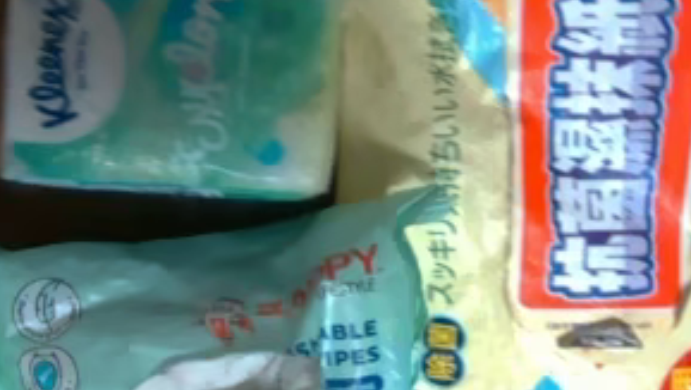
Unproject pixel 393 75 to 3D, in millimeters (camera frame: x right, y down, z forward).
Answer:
(11, -29, 192)

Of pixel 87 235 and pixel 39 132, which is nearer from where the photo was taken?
pixel 39 132

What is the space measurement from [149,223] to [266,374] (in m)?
0.06

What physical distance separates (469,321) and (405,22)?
0.08 meters

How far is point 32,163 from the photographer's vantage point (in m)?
0.17

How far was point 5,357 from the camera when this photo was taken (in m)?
0.17

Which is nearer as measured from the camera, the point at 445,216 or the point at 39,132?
the point at 39,132

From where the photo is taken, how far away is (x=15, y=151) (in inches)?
6.54

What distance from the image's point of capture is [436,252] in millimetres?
193

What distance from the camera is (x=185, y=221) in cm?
20.1

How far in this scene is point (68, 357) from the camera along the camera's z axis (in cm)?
16.5

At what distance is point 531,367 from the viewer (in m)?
0.20

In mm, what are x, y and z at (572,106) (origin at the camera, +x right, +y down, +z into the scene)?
(56, -22, 195)

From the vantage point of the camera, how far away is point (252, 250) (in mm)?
183

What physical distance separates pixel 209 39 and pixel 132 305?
61mm

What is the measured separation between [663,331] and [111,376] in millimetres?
137

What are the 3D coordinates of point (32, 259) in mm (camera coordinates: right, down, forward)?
(-69, 14, 170)

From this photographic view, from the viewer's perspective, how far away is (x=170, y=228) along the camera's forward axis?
0.657 ft

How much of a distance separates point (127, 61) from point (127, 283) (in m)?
0.05

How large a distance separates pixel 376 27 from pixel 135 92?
2.41 inches

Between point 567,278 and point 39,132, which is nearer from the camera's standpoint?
point 39,132
